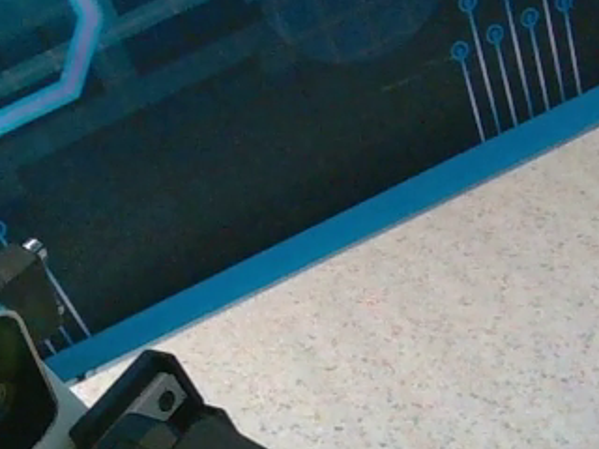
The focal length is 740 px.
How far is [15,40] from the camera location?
1.904 ft

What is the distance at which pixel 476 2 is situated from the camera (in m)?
0.685

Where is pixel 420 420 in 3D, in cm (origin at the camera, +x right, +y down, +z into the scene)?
(7.4, 12.1, 45.0)

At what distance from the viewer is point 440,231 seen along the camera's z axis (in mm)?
618

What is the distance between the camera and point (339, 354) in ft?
1.741

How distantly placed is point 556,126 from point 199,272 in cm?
38.1

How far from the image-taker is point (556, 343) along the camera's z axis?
467 millimetres

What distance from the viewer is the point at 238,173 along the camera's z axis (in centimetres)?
67.9

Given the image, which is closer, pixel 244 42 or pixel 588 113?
pixel 244 42

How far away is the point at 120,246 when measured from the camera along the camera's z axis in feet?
2.200

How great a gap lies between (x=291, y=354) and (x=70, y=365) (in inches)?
10.09

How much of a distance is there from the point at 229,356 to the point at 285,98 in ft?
0.785

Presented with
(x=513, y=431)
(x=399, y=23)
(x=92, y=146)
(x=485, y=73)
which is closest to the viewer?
(x=513, y=431)

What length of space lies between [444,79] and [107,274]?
366 mm

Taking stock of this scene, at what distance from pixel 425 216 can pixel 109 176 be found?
0.917 ft

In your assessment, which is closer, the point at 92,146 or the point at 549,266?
the point at 549,266

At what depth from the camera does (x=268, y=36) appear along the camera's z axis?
640mm

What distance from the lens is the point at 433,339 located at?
509mm

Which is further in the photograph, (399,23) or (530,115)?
(530,115)

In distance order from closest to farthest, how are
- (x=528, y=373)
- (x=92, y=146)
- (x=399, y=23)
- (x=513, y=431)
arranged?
(x=513, y=431)
(x=528, y=373)
(x=92, y=146)
(x=399, y=23)

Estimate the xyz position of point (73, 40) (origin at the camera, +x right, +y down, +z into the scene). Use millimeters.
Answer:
(-183, -149, 593)

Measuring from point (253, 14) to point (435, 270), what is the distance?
263 millimetres

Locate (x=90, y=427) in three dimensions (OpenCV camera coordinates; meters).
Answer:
(-0.054, 0.053, 0.185)
